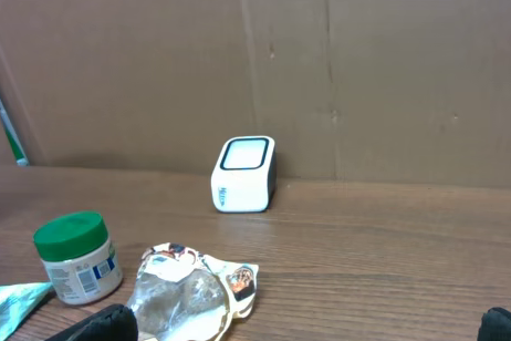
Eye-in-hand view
If you want to line up with the green cap, is it a left or a right move? -> Left.
Along the approach axis, how far is the green cap ahead of the jaws? -> 24.6 centimeters.
